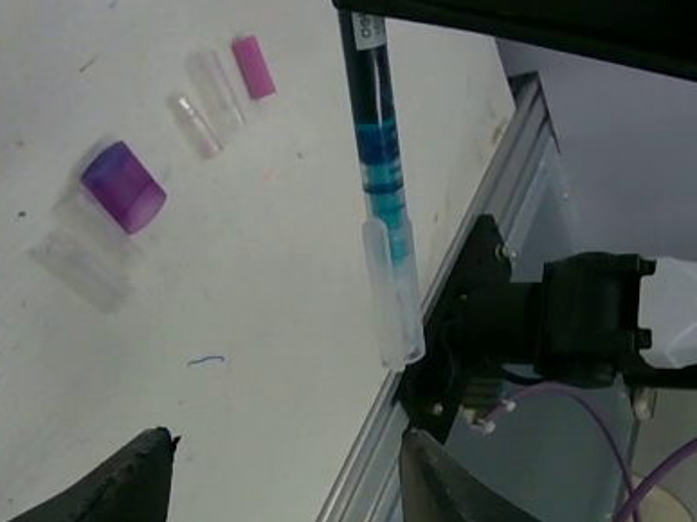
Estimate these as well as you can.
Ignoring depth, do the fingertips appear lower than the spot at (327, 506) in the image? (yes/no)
no
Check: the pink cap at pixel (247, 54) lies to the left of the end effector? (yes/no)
yes
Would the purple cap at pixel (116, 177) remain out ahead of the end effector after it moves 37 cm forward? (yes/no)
no
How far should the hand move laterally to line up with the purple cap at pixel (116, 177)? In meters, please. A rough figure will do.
left by 0.08 m
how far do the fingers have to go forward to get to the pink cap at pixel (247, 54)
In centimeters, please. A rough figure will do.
about 26 cm
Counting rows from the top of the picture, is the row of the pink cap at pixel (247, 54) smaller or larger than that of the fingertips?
smaller
